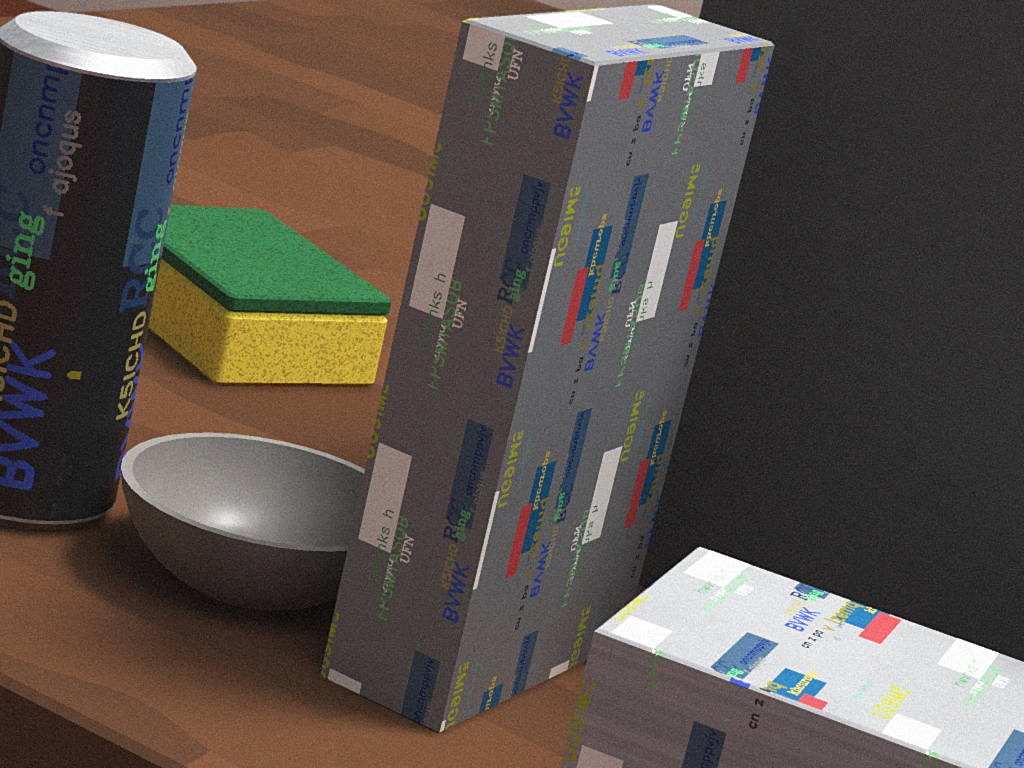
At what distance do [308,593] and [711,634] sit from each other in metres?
0.149

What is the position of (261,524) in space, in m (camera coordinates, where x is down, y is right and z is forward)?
(0.039, -0.070, 0.763)

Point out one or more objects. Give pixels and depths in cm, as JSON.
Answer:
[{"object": "sponge", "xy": [263, 303], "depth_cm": 88.3}, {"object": "can", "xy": [79, 250], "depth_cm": 71.3}]

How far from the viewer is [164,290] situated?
36.00 inches

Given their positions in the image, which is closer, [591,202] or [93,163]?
[591,202]

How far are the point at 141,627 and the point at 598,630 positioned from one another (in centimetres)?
16.0

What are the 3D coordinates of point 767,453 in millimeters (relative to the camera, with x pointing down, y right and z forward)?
(19, 71, 758)

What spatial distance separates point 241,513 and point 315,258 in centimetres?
19.2

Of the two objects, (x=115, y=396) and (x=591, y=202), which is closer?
(x=591, y=202)

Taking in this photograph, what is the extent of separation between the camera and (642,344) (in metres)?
0.699

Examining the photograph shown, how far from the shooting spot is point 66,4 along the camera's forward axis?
486.0 cm

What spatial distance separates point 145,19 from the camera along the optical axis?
4.609 feet

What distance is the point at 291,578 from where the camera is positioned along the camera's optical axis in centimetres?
70.3

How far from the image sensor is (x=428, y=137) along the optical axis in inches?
50.88

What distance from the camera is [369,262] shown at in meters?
1.066

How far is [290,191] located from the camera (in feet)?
3.747

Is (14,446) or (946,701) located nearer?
(946,701)
